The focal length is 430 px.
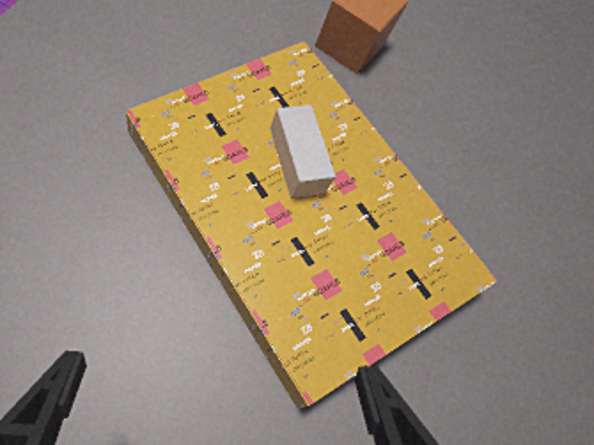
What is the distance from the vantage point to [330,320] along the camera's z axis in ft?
0.95

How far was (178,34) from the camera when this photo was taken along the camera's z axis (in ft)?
1.31

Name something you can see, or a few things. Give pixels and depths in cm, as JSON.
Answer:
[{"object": "book", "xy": [309, 250], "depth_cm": 30.8}, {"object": "block", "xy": [302, 151], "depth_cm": 31.4}]

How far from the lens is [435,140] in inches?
16.61

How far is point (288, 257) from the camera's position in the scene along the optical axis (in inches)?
11.84

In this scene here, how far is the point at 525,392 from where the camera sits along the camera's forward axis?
0.34m

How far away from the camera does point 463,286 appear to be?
330 millimetres

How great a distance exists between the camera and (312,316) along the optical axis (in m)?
0.29

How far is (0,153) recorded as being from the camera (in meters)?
0.30
